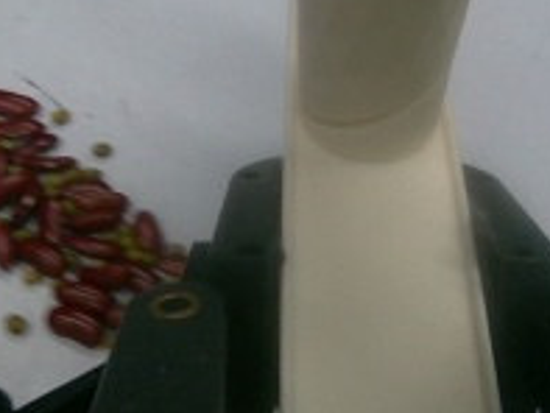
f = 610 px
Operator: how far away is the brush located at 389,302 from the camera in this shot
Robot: 8 centimeters
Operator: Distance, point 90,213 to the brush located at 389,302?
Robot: 11 centimeters
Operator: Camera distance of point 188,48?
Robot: 22 centimeters
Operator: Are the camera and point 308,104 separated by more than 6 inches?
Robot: no
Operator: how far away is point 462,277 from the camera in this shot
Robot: 8 centimeters
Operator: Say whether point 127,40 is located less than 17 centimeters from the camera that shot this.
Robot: no
